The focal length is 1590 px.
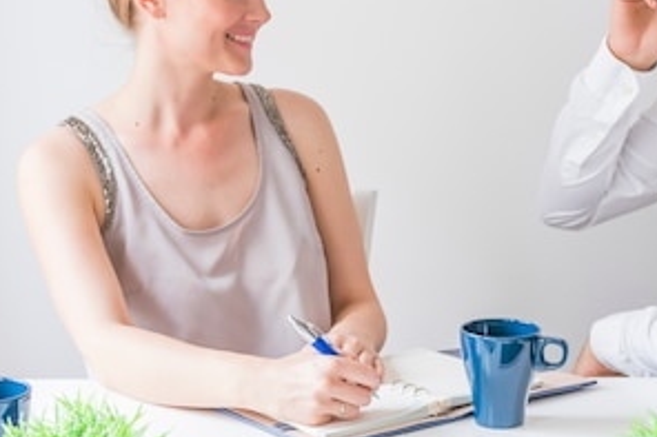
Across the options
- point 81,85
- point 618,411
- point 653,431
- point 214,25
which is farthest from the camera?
point 81,85

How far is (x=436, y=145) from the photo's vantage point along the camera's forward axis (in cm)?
246

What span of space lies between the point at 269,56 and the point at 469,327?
96 centimetres

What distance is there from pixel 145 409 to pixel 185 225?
37cm

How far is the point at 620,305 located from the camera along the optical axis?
2515 millimetres

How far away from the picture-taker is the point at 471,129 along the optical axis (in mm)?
2449

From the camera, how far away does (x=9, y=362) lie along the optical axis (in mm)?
2503

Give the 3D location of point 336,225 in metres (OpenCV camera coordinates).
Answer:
(0.01, 0.01, 2.06)

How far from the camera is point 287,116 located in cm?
208

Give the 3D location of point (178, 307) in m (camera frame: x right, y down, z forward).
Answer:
(-0.18, 0.10, 1.92)

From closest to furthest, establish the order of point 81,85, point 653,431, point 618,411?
point 653,431
point 618,411
point 81,85

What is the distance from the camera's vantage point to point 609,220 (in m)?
2.45

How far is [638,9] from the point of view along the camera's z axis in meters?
2.19

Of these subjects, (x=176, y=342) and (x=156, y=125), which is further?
(x=156, y=125)

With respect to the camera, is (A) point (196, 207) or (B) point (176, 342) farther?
(A) point (196, 207)

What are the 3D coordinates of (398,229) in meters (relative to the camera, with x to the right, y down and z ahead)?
(0.11, 0.02, 2.48)

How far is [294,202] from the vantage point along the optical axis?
2020mm

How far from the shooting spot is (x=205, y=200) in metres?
1.96

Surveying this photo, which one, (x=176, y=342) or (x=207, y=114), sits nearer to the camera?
(x=176, y=342)

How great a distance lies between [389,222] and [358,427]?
39.0 inches

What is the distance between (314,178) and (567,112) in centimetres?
43

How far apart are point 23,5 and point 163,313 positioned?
27.0 inches

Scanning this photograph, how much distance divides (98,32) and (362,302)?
2.16 feet
